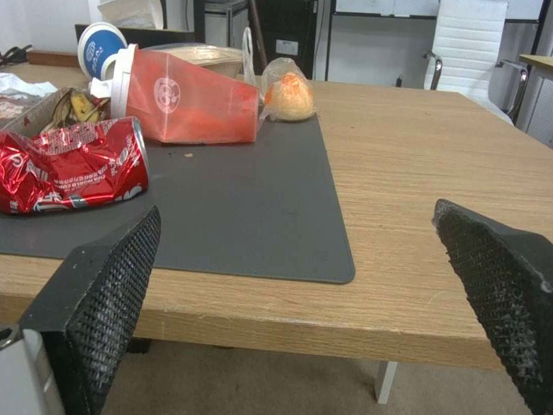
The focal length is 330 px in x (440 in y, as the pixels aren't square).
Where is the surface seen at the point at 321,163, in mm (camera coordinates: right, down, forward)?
(55, -40, 411)

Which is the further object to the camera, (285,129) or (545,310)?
(285,129)

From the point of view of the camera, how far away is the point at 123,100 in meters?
0.377

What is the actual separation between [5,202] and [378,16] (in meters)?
2.569

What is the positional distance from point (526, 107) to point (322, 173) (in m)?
2.869

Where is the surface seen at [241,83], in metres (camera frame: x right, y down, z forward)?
(-0.045, -0.119, 0.426)

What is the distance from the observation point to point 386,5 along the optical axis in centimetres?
237.5

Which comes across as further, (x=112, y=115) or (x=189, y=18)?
(x=189, y=18)

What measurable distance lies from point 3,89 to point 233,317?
53.9 cm

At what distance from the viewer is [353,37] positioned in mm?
2706

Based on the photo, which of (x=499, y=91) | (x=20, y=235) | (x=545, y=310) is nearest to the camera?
(x=545, y=310)

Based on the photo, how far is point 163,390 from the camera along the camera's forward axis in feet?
3.561

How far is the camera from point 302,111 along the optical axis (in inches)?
20.23

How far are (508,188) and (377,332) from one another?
29.7 cm

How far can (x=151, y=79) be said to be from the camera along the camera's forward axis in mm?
399

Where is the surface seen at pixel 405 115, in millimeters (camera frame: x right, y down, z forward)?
(235, -125, 612)

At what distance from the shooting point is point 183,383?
1104mm

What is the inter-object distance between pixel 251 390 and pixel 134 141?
93.5cm

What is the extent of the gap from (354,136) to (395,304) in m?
0.297

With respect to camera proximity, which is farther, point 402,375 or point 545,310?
point 402,375

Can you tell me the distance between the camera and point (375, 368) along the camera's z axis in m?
1.193

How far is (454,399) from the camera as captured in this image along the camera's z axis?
3.669 ft

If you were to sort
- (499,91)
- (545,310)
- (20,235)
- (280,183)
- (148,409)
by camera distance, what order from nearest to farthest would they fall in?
1. (545,310)
2. (20,235)
3. (280,183)
4. (148,409)
5. (499,91)
